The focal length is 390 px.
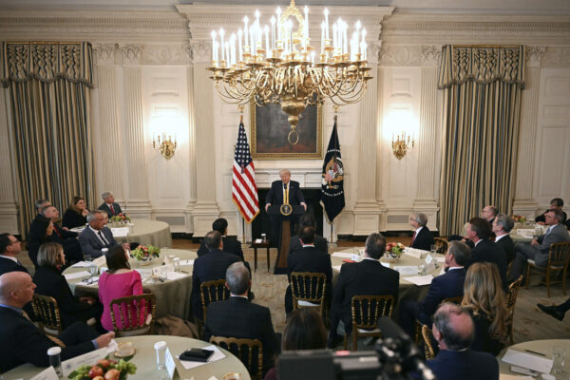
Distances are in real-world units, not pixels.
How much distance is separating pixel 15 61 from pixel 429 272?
859cm

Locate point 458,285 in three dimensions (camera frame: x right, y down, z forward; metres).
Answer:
(1.51, 0.83, 3.40)

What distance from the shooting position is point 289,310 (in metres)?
4.69

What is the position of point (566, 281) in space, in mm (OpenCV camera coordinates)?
(4606, 1499, 6363)

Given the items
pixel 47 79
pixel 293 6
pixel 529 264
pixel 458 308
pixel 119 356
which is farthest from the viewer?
pixel 47 79

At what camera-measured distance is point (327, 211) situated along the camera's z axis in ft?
26.6

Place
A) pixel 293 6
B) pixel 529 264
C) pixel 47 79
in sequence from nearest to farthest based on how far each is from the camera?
pixel 293 6 < pixel 529 264 < pixel 47 79

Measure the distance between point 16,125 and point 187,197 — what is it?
147 inches

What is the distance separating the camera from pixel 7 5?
765 centimetres

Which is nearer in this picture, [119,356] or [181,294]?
[119,356]

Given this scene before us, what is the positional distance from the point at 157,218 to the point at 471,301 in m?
7.21

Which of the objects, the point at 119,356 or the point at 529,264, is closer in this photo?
the point at 119,356

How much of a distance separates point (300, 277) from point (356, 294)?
0.75 m

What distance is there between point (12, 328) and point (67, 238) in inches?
144

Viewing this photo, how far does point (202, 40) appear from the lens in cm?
787

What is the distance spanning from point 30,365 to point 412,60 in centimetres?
824

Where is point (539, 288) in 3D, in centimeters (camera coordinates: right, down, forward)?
(399, 155, 612)

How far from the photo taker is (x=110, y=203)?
6.97 metres

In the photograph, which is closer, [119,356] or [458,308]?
[458,308]

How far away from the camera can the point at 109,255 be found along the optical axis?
3508 millimetres

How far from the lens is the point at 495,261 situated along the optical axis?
13.2 ft

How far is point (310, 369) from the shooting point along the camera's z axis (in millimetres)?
1022

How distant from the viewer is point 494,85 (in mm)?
8289
